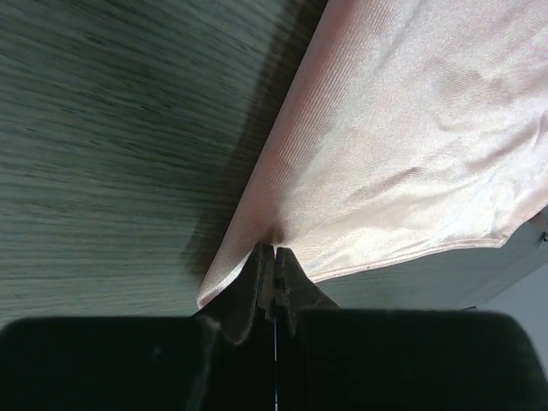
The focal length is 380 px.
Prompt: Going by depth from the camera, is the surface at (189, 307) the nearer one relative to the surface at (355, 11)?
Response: No.

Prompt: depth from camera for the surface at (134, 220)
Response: Roughly 10.7 cm.

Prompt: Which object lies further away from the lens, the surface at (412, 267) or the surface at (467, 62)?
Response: The surface at (412, 267).

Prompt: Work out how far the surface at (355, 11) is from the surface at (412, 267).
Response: Roughly 23.3 cm.

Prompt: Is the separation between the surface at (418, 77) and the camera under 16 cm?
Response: Yes.

